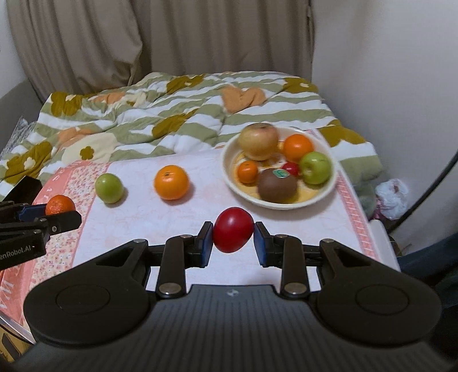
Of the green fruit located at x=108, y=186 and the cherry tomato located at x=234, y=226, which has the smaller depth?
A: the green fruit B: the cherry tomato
B
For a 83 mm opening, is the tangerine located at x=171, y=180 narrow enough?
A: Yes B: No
A
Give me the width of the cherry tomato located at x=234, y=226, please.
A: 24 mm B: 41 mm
A
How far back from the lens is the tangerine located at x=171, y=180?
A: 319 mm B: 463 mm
A
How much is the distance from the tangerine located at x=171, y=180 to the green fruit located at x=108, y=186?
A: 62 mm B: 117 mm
B
